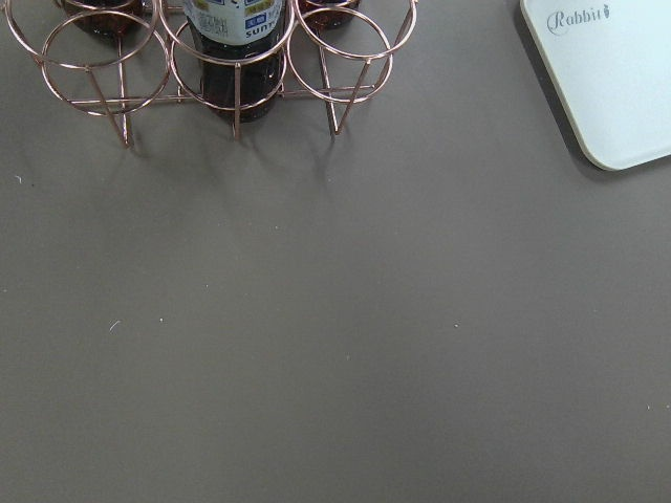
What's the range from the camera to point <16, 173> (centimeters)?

Point <16, 173> sits about 37.9 centimeters away.

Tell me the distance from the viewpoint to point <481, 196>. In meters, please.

Somewhere near 0.458 meters.

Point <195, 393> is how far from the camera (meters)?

I'd estimate 0.372 meters.

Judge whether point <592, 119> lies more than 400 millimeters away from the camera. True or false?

True

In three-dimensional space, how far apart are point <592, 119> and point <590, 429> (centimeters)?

It comes to 30.3 centimeters.

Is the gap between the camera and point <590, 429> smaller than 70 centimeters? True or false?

True

